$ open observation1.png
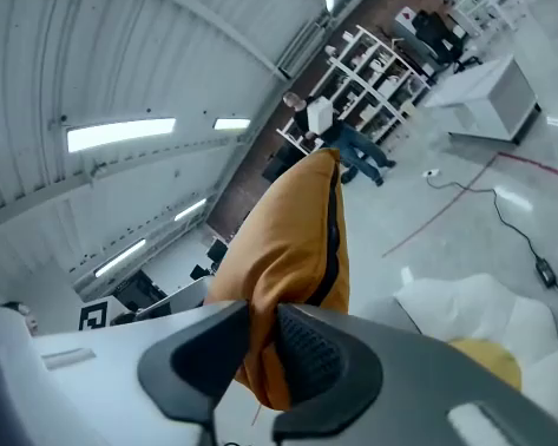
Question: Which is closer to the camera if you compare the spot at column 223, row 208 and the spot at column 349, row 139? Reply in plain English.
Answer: The spot at column 349, row 139 is in front.

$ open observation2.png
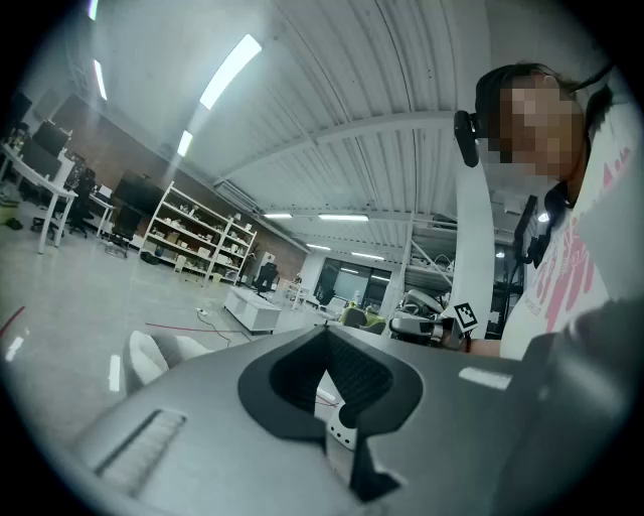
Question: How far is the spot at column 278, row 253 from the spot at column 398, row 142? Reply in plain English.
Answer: Approximately 5.79 m.

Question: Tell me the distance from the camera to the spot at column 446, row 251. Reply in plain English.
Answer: It's 1.54 m away.

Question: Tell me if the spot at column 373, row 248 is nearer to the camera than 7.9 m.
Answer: yes

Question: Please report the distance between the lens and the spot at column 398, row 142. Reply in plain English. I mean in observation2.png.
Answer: The depth is 1.51 m.

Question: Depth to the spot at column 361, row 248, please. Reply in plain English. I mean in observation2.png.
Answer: I'd say 5.20 m.

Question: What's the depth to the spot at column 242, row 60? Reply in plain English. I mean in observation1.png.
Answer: I'd say 2.20 m.

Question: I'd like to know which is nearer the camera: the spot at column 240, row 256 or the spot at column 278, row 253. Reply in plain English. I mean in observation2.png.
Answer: The spot at column 240, row 256 is nearer.

